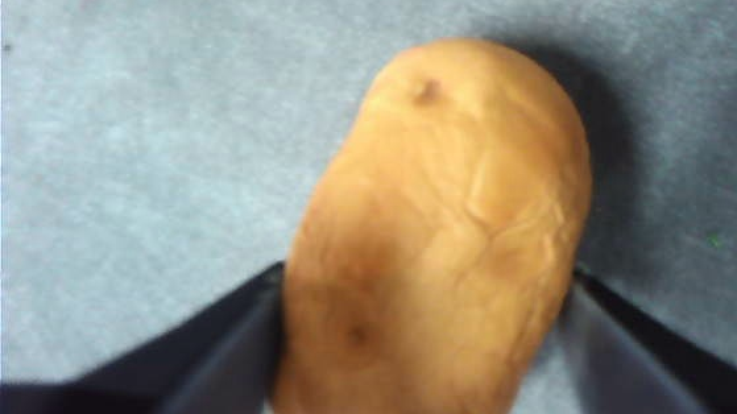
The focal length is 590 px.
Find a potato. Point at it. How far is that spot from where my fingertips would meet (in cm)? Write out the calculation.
Where the fingertips would meet: pixel (431, 276), depth ~ 13.4 cm
Potato: pixel (442, 257), depth ~ 9.8 cm
Ahead = object depth - fingertip depth = 9.8 - 13.4 = -3.6 cm
Right of the fingertips ~ 0.2 cm
Down from the fingertips ~ -1.0 cm
Total distance = sqrt(ahead**2 + right**2 + down**2) = sqrt((-3.6)**2 + 0.2**2 + (-1.0)**2) = 3.7 cm
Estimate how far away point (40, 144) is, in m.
0.186
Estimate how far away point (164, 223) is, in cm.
17.4
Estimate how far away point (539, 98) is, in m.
0.111
